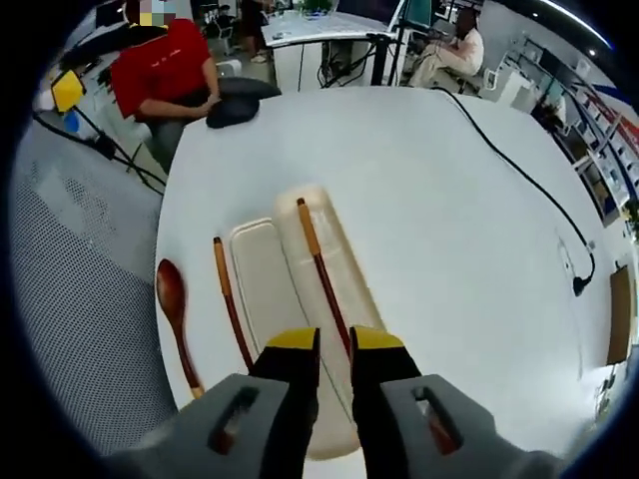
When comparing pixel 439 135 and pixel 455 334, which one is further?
pixel 439 135

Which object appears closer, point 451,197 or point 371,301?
point 371,301

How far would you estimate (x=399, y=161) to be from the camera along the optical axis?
25.3 cm

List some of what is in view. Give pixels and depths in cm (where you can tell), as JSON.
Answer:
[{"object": "cutlery case", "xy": [346, 269], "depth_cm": 18.3}, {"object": "loose chopstick", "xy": [232, 314], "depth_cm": 16.5}, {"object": "spoon", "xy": [178, 319], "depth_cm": 15.4}, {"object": "black cable", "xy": [519, 170]}]

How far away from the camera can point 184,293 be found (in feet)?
0.547

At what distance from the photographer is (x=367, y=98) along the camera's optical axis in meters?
0.332

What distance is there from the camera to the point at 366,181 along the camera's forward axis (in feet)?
0.773

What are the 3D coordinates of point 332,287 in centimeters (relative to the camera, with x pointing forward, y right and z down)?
(17.7, 0.3, 4.6)

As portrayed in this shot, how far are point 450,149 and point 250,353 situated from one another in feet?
1.220

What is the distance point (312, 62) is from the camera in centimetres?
145.4

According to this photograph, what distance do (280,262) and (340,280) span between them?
0.191ft

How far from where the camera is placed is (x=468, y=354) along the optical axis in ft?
0.484

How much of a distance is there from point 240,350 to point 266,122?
0.314m

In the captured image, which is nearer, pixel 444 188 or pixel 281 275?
pixel 281 275

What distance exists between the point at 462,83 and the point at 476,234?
2.424 m

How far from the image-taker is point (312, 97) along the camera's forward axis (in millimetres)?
329

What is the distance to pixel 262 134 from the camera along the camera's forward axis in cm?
27.7

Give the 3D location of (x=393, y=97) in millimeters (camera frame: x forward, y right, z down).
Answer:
(342, 127, -271)
